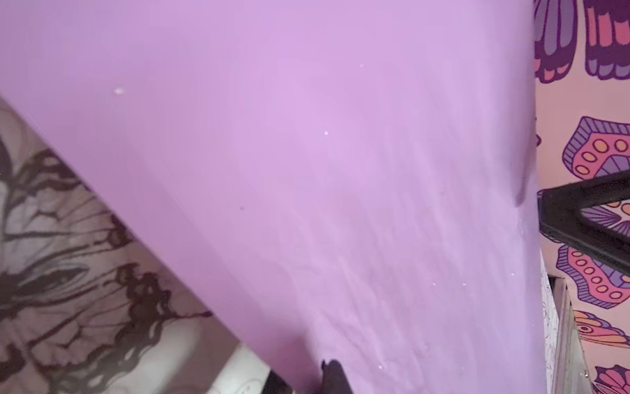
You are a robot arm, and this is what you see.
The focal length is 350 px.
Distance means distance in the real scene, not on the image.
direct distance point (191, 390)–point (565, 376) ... 0.50 metres
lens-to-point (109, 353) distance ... 0.08 metres
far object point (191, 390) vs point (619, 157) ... Point (619, 157)
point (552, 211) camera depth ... 0.15 metres
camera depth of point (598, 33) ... 0.33 metres
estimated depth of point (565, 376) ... 0.44 metres
